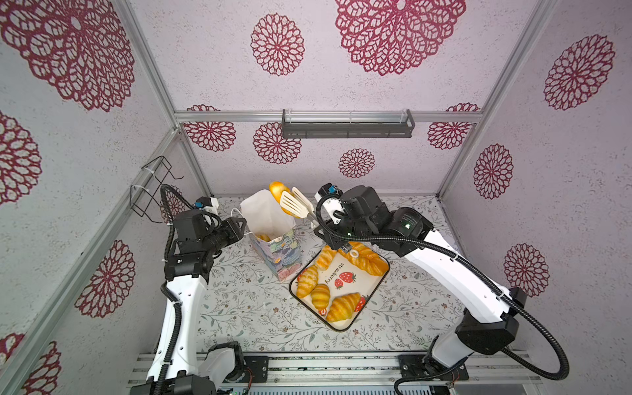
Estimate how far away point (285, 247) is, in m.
0.82
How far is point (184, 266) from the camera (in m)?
0.50
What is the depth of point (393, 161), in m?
1.14
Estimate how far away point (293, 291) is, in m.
0.90
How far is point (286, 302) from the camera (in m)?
0.90
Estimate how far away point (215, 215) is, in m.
0.64
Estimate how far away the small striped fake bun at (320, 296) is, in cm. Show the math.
Physical size ≈ 8.9 cm
Edge pixels: (320, 283), (320, 309)
Apparent size = 309 − 283 = 26 px
Focal length ≈ 250 px
Depth = focal length × physical size ÷ apparent size = 250 × 8.9 ÷ 26 = 85.6 cm
